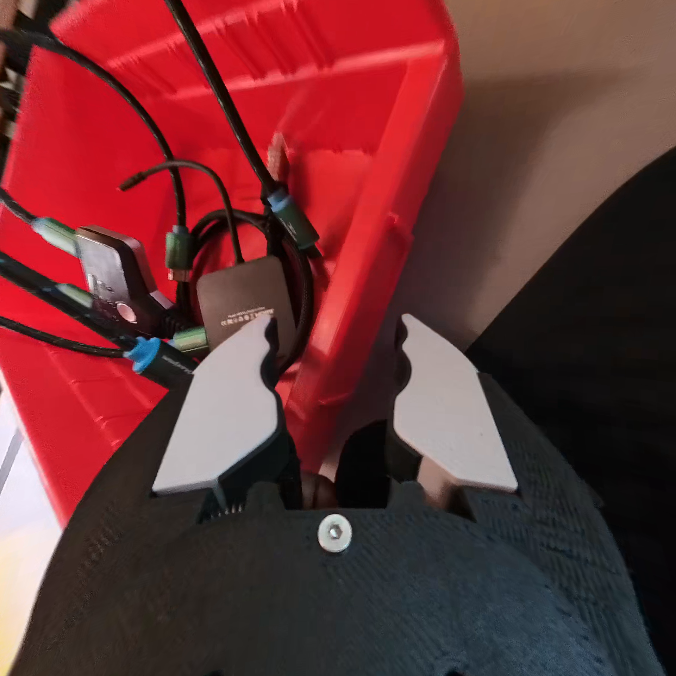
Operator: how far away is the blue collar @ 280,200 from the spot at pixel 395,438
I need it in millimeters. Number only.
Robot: 136
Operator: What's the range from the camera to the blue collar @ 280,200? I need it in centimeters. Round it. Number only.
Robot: 15
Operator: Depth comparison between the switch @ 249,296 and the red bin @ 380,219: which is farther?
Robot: switch
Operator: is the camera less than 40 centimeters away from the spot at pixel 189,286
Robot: yes
